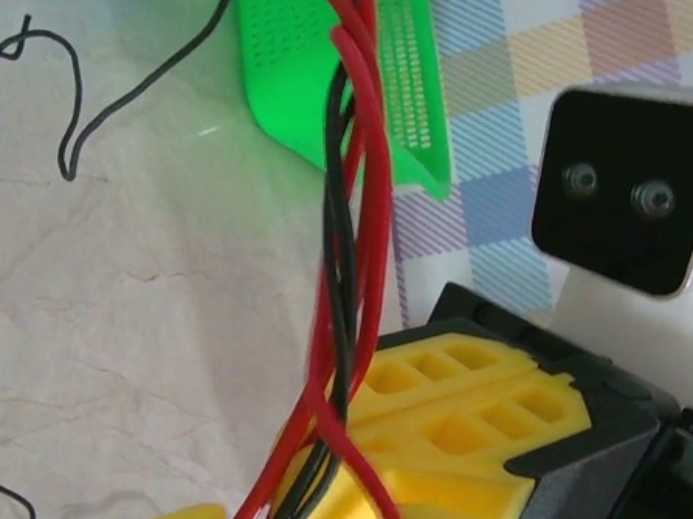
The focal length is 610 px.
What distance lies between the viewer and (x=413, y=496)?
94 millimetres

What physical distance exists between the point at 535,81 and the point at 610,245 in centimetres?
70.7

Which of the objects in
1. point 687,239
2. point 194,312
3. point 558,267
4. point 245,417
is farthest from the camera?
point 558,267

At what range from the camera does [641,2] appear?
0.761 meters

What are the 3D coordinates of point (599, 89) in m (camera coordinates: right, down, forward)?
(0.055, -0.037, 0.139)

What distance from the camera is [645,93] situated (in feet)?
0.433

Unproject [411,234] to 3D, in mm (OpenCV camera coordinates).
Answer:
(84, -31, 815)

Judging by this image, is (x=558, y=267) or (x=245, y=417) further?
(x=558, y=267)

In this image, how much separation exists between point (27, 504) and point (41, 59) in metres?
0.187

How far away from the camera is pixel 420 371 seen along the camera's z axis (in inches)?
5.10

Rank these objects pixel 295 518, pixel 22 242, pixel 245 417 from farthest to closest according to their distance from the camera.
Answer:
1. pixel 245 417
2. pixel 22 242
3. pixel 295 518

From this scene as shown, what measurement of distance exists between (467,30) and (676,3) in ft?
0.783

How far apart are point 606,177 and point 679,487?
6.9 centimetres

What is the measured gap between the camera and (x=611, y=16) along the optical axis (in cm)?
77.1

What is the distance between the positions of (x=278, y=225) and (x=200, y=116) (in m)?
0.105

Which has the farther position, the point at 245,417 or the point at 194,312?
the point at 245,417

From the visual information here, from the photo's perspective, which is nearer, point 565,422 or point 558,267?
point 565,422

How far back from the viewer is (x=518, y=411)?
114mm

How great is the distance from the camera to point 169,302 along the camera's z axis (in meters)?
0.316

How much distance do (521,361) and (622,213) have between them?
4.0 centimetres

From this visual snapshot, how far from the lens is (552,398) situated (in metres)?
0.121

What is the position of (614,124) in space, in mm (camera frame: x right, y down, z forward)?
(57, -29, 137)

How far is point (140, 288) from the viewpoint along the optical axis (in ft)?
0.973
